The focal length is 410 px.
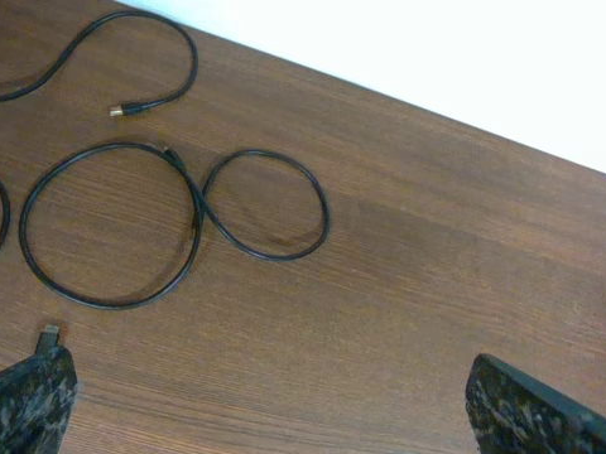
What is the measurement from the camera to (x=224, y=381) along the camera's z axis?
1.247 feet

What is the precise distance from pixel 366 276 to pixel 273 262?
103 mm

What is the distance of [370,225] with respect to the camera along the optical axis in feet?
1.528

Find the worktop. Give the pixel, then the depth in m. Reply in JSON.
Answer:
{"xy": [469, 240], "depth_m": 0.492}

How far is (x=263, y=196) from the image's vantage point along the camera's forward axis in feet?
1.459

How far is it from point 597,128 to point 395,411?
40.9cm

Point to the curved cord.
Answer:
[66,54]

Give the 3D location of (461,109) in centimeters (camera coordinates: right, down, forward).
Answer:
(19.7, -14.8, 52.3)

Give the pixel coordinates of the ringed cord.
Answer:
(24, 240)

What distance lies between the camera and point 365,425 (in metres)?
0.400

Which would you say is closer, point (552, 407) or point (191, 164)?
point (552, 407)

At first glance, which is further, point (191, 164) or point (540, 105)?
point (540, 105)

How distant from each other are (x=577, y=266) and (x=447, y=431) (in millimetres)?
267

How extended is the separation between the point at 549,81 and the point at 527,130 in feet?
0.296

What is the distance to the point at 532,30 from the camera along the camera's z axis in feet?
1.318

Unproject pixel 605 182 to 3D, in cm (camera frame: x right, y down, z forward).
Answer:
(40.7, -6.0, 57.1)

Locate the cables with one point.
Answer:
[201, 216]

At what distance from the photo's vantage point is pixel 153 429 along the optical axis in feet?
1.162

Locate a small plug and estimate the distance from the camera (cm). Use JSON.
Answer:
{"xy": [121, 112], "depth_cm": 42.7}

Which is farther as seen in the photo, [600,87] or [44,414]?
[600,87]

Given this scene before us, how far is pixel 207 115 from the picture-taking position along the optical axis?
1.499ft

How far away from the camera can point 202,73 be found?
18.55 inches
